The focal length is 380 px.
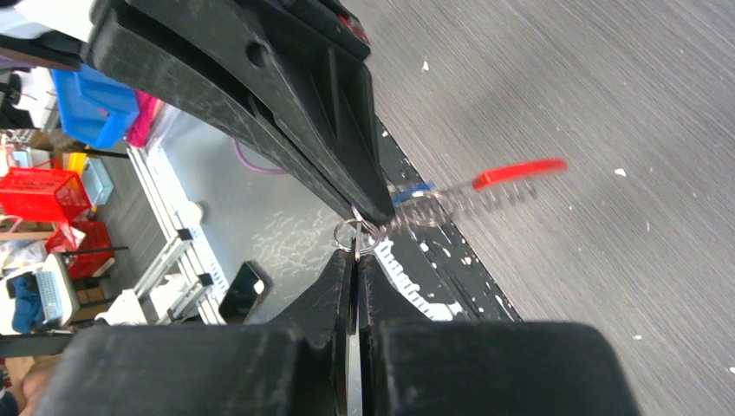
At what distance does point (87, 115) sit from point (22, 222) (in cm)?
250.4

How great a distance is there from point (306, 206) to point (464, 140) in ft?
0.956

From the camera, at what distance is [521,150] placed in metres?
0.468

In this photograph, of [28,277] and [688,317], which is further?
[28,277]

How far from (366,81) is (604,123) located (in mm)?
365

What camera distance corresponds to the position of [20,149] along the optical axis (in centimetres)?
267.5

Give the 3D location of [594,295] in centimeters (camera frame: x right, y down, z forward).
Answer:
(27.0, 9.6, 43.4)

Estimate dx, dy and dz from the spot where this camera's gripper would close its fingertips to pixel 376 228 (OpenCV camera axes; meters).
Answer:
(0.009, -0.011, 0.013)

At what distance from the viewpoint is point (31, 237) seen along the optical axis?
8.563 ft

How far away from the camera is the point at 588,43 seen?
42.3 cm

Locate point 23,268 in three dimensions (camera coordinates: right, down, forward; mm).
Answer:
(-2276, 372, 2487)

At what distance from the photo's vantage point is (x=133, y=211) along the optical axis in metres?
2.453

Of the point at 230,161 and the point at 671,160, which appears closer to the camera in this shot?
the point at 671,160

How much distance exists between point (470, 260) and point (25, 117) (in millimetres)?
1520

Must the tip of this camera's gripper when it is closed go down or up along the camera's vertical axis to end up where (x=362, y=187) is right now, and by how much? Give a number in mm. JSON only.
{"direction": "up", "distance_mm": 28}

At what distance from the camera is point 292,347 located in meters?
0.037

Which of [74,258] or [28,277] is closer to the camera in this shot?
[28,277]

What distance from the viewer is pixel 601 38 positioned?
41.6cm

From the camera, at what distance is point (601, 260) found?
428 mm

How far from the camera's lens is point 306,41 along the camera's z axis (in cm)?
15.5

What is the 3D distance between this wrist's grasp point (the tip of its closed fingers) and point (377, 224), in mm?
19

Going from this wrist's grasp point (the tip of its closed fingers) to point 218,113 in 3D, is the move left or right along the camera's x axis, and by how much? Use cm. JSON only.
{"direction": "left", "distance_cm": 5.3}

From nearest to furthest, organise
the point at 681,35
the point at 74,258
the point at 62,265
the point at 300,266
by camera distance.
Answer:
the point at 681,35
the point at 300,266
the point at 62,265
the point at 74,258

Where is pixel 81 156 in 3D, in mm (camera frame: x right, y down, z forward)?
(-2020, -404, 2657)

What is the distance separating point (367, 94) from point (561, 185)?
358 mm

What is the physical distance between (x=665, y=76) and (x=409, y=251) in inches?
14.14

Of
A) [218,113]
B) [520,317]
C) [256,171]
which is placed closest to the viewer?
[218,113]
